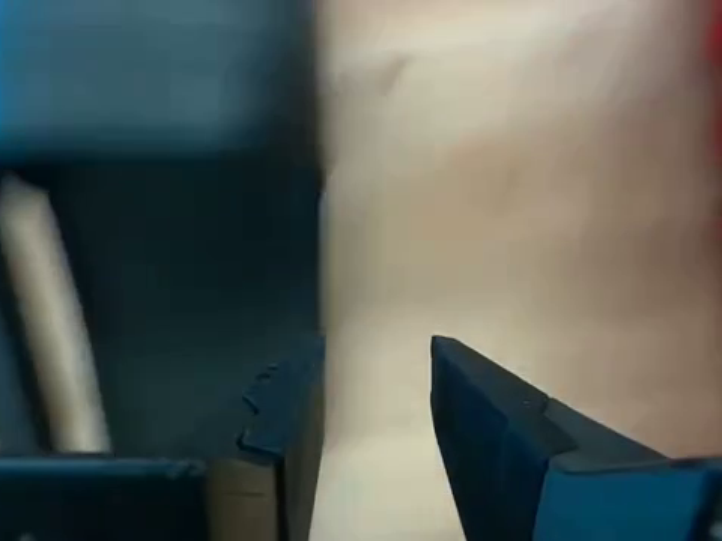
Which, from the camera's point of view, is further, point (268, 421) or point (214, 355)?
point (214, 355)

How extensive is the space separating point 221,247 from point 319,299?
45mm

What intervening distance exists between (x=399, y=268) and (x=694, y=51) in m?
0.134

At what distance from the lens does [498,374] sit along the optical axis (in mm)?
85

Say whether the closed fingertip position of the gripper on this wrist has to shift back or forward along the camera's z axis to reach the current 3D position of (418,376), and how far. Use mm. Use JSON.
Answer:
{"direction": "forward", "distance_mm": 93}

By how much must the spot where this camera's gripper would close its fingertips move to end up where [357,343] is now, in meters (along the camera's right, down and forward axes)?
(-0.008, 0.010, 0.092)

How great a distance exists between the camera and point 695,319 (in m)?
0.194

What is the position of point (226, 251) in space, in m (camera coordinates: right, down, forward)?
(-0.054, -0.007, 0.193)

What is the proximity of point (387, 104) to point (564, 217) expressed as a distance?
82 millimetres

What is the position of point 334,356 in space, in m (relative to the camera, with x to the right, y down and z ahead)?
(-0.011, 0.036, 0.203)

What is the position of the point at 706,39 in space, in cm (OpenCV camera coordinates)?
(12.6, -8.4, 18.1)

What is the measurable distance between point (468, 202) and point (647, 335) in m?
0.089

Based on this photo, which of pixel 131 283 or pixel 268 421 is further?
pixel 131 283

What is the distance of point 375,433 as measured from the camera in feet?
0.676

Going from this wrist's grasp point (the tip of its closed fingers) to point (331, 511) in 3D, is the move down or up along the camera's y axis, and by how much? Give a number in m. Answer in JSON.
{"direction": "down", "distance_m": 0.086}

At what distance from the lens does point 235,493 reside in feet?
0.127

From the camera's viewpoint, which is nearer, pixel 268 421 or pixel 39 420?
pixel 268 421

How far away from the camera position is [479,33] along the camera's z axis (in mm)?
185

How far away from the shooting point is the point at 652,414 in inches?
7.86

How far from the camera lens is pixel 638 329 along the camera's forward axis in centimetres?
19.6

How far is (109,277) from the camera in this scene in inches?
7.78

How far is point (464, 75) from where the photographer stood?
0.615ft

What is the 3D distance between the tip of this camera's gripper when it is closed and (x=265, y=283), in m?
0.099

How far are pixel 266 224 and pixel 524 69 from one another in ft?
0.376
